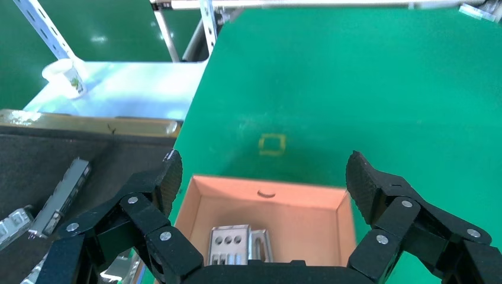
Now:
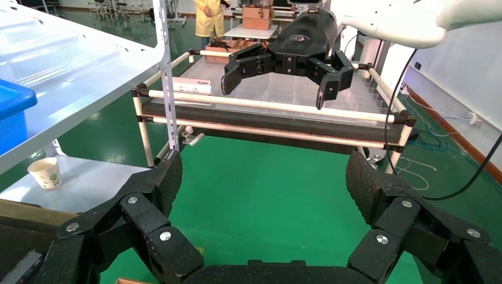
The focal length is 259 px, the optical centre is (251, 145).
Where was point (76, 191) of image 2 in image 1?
[104, 98]
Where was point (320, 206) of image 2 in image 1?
[426, 74]
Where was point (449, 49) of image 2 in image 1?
out of view
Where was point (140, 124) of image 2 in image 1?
[157, 15]
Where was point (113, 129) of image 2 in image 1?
[126, 44]
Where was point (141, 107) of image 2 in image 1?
out of view
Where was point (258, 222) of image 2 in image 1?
[348, 100]
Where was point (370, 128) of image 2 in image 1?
out of view
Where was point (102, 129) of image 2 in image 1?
[113, 46]
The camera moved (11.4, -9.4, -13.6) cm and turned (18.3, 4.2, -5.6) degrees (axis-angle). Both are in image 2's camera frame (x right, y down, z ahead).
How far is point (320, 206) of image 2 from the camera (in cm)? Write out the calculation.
In image 1: (426, 74)
Lens distortion: small
With the camera's turn undone = (426, 74) rotated by (-18.3, -4.2, 5.6) degrees = (398, 175)
Disparity in x = 398 − 320 = 78 px
Pixels from centre = 398 − 251 = 147 px
Depth = (focal length × move right − pixels from centre × move ahead) / disparity = (259 × 11.4 − 147 × (-13.6)) / 78 = (2952.6 − (-1999.2)) / 78 = 4951.8 / 78 = 63.5 cm
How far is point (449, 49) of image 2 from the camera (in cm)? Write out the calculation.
In image 1: out of view, so can't triangulate
Depth by eye ≈ 238.7 cm
